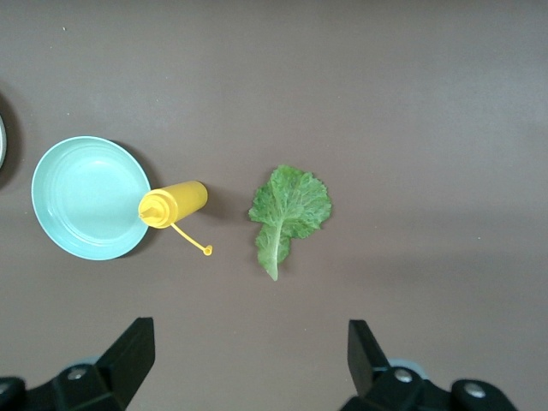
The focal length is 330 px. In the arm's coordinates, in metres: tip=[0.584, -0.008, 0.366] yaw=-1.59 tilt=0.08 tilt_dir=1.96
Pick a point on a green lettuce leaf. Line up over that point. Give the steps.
Green lettuce leaf: pixel (292, 205)
Where the gripper would land: (284, 212)
Error right in the image ≈ 0.013 m
Error up in the image ≈ 0.011 m
Image right, in the arm's axes = (cos(yaw), sin(yaw)) = (cos(-1.59), sin(-1.59)) = (-0.019, -1.000)
Image up, in the arm's axes = (-sin(yaw), cos(yaw)) = (1.000, -0.019)
Move = error right × image right + error up × image up = 0.013 × (-0.019, -1.000) + 0.011 × (1.000, -0.019) = (0.011, -0.013) m
Target = tip + move = (0.584, -0.008) + (0.011, -0.013) = (0.595, -0.021) m
Distance to move = √(0.011² + (-0.013)²) = 0.017 m
Already lined up (within 0.02 m)? 0.017 < 0.02, so yes
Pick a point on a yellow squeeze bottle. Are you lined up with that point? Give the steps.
Yellow squeeze bottle: pixel (168, 205)
Where the gripper would land: (284, 212)
Error right in the image ≈ -0.130 m
Error up in the image ≈ 0.030 m
Image right, in the arm's axes = (cos(yaw), sin(yaw)) = (cos(-1.59), sin(-1.59)) = (-0.019, -1.000)
Image up, in the arm's axes = (-sin(yaw), cos(yaw)) = (1.000, -0.019)
Move = error right × image right + error up × image up = -0.130 × (-0.019, -1.000) + 0.030 × (1.000, -0.019) = (0.032, 0.129) m
Target = tip + move = (0.584, -0.008) + (0.032, 0.129) = (0.616, 0.121) m
Distance to move = √(0.032² + 0.129²) = 0.133 m
Lined up (within 0.02 m)? 0.133 ≥ 0.02, so no
